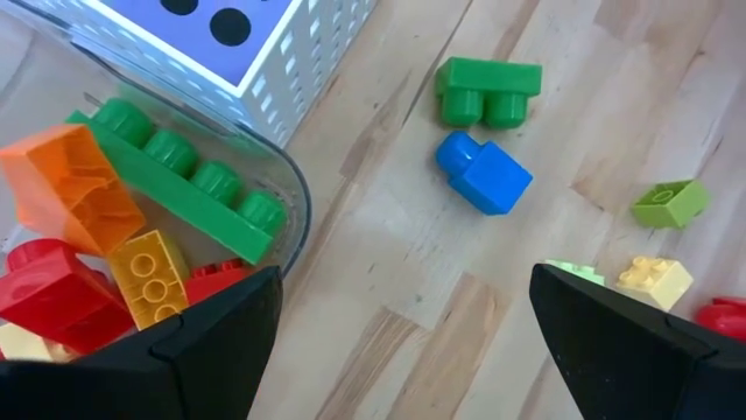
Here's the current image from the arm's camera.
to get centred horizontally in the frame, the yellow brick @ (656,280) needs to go left.
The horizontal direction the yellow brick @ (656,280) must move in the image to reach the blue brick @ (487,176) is left.
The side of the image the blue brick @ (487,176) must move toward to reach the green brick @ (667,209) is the right.
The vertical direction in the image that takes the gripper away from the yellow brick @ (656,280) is up.
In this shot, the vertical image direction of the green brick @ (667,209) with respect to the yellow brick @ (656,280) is up.
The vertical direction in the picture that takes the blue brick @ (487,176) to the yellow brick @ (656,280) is down.
